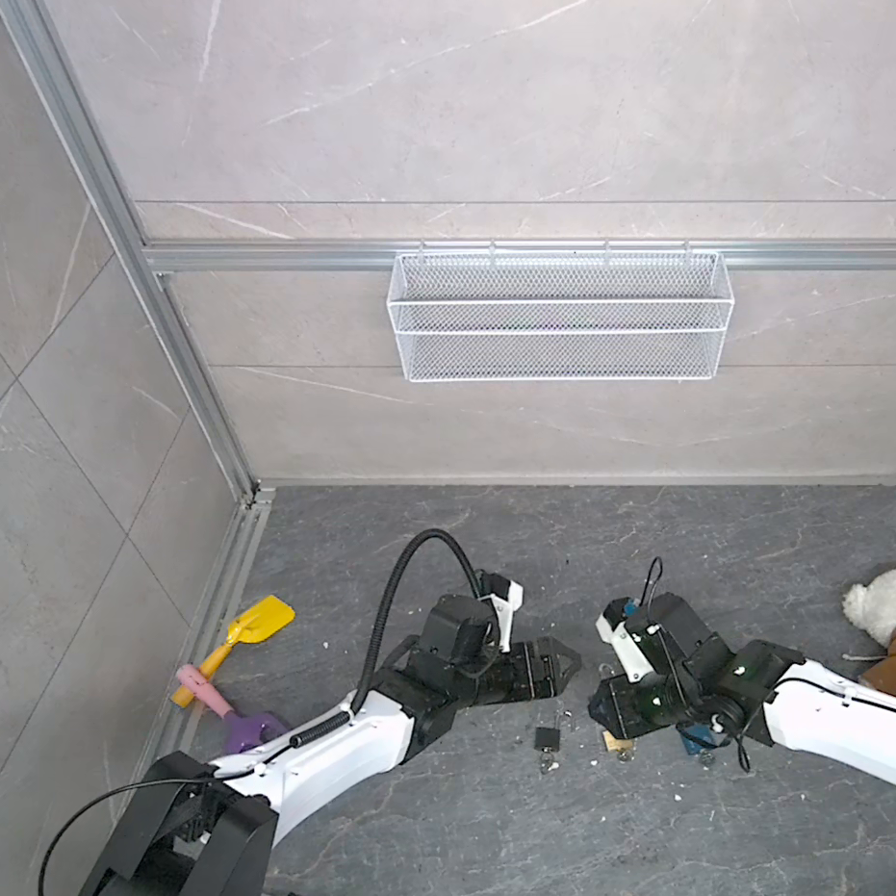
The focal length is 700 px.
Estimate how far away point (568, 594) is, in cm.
108.9
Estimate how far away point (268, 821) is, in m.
0.44
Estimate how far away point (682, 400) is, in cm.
113.9
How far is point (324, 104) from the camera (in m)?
0.81
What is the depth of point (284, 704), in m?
0.97
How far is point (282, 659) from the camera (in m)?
1.01
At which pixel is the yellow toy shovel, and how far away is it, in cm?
(272, 613), 105.6 cm
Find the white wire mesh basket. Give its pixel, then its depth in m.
(448, 327), 0.956 m
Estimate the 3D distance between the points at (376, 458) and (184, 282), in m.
0.39
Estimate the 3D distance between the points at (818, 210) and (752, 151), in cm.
12.6
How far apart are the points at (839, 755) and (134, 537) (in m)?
0.90
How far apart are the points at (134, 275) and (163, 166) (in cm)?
14.9
